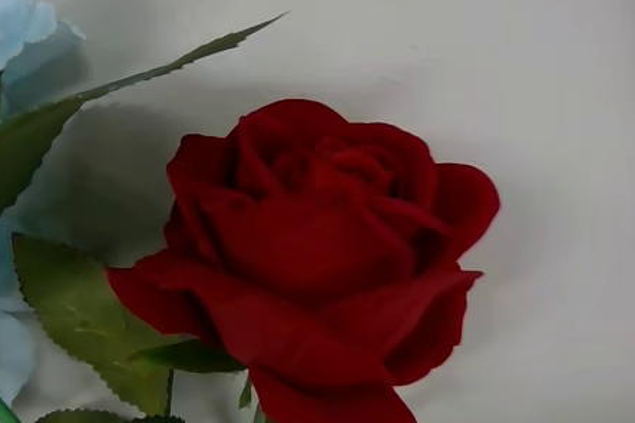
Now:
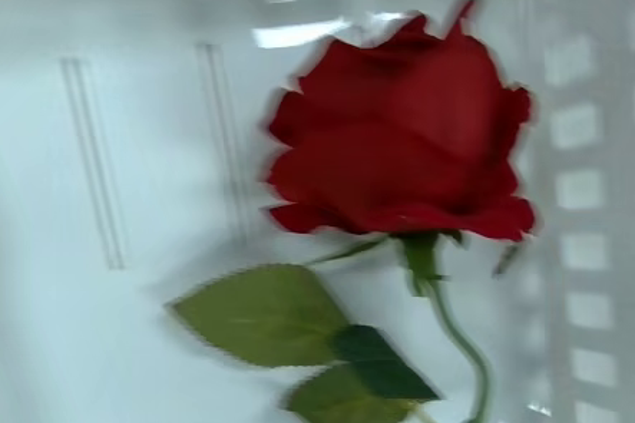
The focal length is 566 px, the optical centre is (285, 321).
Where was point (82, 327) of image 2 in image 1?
out of view
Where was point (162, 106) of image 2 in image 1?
out of view
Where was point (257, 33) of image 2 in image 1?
out of view
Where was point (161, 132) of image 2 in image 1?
out of view
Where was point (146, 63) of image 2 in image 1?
out of view
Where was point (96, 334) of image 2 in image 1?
out of view
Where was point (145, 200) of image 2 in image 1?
out of view
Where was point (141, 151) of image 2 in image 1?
out of view
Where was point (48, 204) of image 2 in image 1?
out of view
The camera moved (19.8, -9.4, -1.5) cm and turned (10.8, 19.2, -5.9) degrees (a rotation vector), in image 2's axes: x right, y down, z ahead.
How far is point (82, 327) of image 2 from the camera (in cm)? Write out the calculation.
Match in image 1: out of view, so can't triangulate
Depth ≈ 20.7 cm
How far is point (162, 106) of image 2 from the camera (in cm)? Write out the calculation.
Match in image 1: out of view, so can't triangulate
Depth ≈ 20.4 cm
